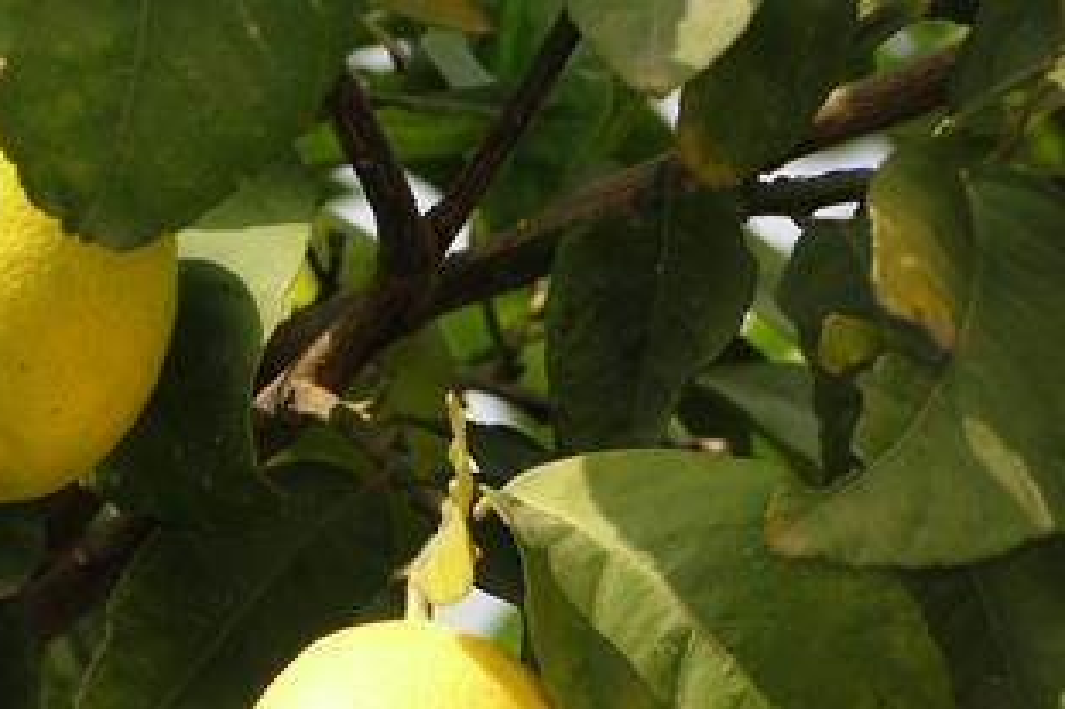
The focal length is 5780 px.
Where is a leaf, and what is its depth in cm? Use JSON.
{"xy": [727, 676], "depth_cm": 101.1}
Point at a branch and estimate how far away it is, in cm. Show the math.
Location: (505, 135)
Endpoints: (436, 241), (573, 25)
Apparent size = √((573 − 436)² + (241 − 25)²) = 256 px
Actual size ≈ 4.8 cm
Distance = focal length × actual size / apparent size = 5780 × 4.8 / 256 = 108.4 cm
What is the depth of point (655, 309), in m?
1.110
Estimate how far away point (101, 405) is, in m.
1.013
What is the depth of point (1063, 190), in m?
1.060
